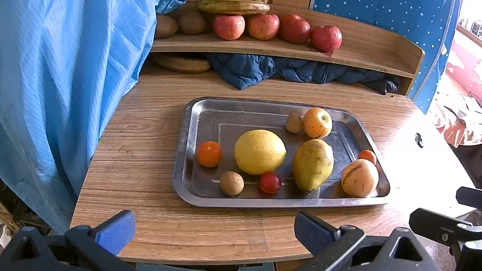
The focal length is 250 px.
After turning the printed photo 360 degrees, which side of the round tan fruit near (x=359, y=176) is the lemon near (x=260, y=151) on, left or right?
Left
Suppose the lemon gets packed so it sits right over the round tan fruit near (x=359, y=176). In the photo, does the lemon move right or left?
Right
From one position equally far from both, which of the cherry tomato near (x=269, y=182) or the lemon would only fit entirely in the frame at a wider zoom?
The lemon
